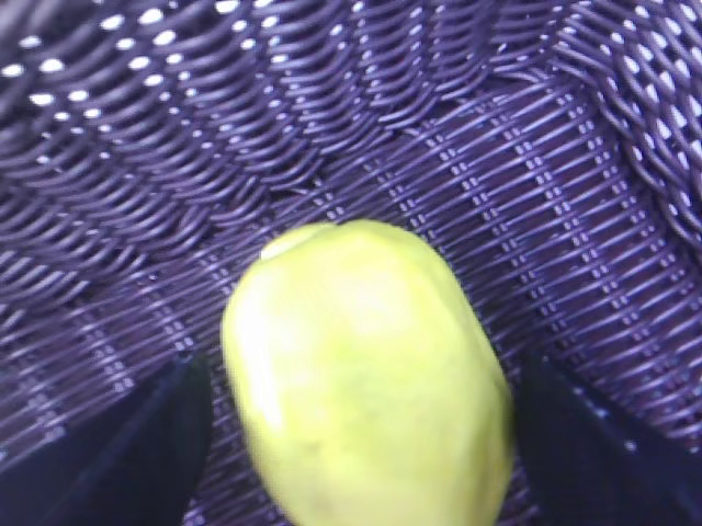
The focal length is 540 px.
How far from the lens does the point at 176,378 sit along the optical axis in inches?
3.96

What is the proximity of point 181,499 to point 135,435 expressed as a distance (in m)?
0.028

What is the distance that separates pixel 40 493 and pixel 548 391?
83mm

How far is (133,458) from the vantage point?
82 millimetres

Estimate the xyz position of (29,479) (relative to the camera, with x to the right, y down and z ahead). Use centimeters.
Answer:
(-4.2, 3.0, 7.0)

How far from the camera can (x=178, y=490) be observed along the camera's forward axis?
0.101m

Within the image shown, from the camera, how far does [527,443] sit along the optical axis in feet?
0.368

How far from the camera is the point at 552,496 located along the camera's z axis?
101mm

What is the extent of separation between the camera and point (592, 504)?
86 mm

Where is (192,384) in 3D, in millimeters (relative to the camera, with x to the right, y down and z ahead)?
(-32, 27, 106)

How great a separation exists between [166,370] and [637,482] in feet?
0.266

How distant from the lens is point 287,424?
0.103 m

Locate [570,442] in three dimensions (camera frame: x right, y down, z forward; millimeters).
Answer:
(37, 33, 93)

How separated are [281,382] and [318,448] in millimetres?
14

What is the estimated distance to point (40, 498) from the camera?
0.066 meters

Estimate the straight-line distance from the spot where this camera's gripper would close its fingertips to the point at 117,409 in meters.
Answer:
0.051

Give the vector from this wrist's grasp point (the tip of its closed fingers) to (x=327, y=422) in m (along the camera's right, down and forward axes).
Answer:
(-0.007, 0.001, -0.017)

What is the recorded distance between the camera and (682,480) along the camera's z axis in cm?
7.2

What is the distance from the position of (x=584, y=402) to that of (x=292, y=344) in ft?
0.178
